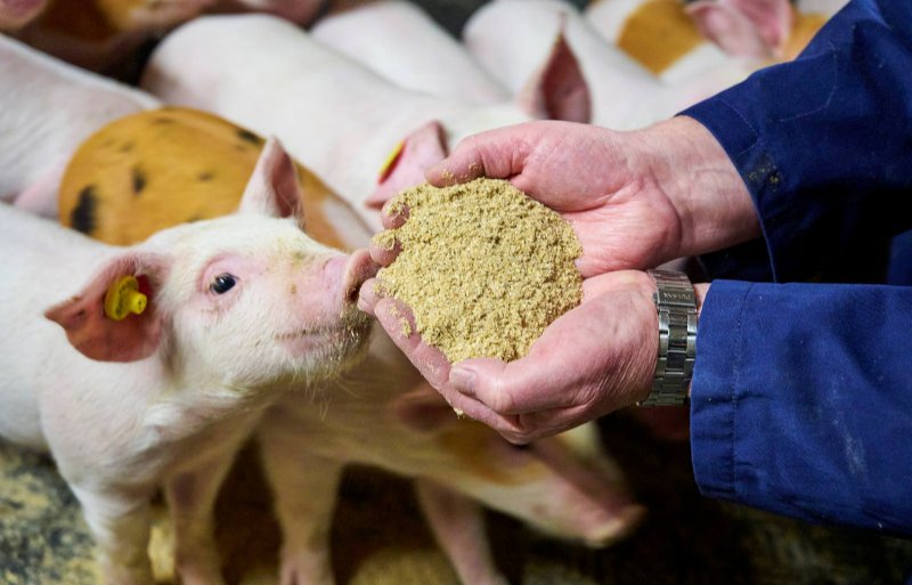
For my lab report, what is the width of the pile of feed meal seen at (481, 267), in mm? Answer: 110
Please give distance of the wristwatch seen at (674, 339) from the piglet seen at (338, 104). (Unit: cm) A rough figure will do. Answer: 57
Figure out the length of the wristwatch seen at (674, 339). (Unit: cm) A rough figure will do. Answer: 7
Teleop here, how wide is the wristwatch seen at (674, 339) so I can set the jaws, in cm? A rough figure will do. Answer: 2
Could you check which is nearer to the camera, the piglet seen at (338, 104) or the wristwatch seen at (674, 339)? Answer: wristwatch
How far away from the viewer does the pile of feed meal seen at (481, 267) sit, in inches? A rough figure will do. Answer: 30
